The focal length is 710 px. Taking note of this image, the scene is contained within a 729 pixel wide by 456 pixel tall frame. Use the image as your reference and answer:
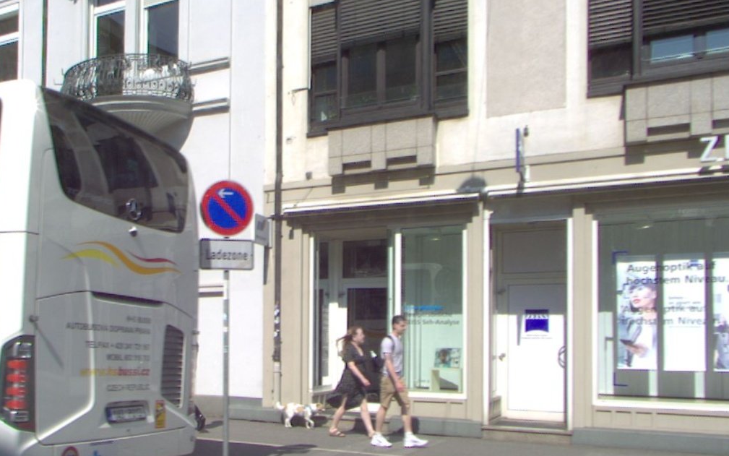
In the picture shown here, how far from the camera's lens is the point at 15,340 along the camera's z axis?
470cm

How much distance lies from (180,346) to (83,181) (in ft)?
6.10

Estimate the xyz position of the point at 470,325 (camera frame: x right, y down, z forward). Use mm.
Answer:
(1611, 1475, 11428)

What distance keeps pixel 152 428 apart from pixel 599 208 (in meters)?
7.52

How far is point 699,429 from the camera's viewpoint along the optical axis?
33.7 ft

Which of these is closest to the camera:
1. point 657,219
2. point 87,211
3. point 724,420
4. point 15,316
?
point 15,316

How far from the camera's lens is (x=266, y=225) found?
41.8 ft

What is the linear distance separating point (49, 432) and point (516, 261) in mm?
9183

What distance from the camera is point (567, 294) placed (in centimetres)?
1227

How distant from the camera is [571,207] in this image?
1128 cm

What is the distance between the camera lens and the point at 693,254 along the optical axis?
1180cm

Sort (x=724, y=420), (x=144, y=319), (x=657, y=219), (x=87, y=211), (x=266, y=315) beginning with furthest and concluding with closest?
(x=266, y=315)
(x=657, y=219)
(x=724, y=420)
(x=144, y=319)
(x=87, y=211)

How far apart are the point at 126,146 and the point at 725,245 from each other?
9.24 metres

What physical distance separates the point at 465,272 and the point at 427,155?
1883 mm

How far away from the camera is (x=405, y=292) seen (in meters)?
12.9

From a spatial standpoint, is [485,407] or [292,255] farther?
[292,255]

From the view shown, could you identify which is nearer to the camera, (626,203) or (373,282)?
(626,203)

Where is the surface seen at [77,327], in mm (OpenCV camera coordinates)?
(-2236, 730, 5242)

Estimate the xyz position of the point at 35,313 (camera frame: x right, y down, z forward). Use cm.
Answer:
(-240, 59, 486)

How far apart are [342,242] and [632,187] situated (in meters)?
4.98

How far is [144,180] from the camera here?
652cm

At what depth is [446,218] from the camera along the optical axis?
1180 cm
